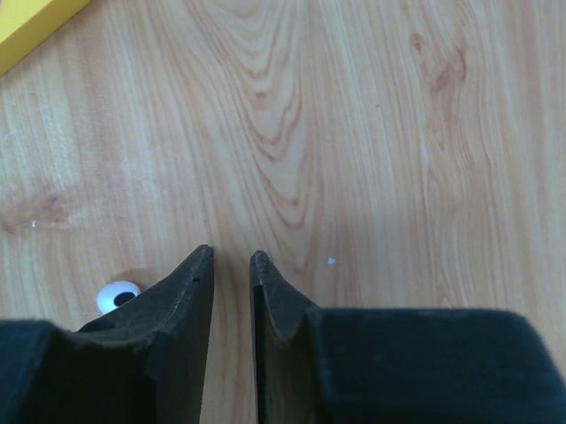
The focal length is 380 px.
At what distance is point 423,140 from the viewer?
171 millimetres

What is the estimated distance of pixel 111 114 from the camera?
145mm

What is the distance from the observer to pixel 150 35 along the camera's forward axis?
0.15 m

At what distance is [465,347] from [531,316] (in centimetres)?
17.7

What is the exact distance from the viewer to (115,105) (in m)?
0.15

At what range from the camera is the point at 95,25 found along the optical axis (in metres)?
0.14

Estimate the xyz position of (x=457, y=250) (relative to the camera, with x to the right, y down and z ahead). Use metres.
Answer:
(0.075, 0.017, 0.173)

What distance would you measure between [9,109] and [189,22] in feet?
0.26

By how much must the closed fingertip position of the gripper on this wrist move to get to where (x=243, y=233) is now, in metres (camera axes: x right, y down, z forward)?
(0.004, -0.008, 0.006)

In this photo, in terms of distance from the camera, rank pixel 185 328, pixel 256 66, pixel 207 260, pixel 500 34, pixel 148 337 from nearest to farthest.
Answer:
pixel 148 337 → pixel 185 328 → pixel 207 260 → pixel 256 66 → pixel 500 34

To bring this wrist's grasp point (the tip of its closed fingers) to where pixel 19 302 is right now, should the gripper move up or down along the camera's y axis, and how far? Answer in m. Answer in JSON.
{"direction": "down", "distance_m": 0.018}

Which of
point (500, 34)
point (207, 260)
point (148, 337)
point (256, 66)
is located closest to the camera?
point (148, 337)

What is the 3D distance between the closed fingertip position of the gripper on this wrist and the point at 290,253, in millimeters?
26

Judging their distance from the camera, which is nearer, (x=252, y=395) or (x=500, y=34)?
(x=252, y=395)

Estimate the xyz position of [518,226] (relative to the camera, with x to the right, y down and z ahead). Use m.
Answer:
(0.104, 0.006, 0.179)

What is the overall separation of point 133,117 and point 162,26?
0.04 m

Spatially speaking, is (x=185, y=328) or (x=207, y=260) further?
(x=207, y=260)

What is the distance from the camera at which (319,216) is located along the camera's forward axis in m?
0.16

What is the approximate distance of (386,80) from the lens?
0.17 meters

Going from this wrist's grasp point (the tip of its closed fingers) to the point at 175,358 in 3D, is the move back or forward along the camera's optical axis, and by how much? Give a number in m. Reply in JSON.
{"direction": "back", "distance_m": 0.076}

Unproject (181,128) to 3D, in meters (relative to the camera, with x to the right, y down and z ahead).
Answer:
(-0.041, -0.034, 0.151)

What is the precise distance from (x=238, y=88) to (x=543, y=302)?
0.16 metres

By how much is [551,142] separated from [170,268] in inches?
7.02

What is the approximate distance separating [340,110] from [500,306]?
4.37 inches

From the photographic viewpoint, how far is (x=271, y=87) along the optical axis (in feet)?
0.52

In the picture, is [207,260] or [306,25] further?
[306,25]

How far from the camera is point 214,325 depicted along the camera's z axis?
15.1 centimetres
